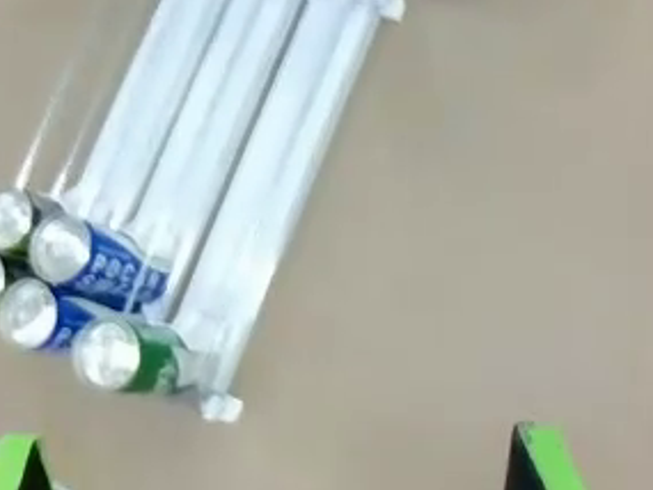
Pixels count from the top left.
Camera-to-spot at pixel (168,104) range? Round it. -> around 73 cm
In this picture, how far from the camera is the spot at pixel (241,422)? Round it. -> around 66 cm
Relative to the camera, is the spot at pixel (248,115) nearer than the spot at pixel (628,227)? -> no
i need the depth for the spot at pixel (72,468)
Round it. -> around 70 cm
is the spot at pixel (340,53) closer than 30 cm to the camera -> no
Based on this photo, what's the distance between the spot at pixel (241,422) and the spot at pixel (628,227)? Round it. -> around 34 cm
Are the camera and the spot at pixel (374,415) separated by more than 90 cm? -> no
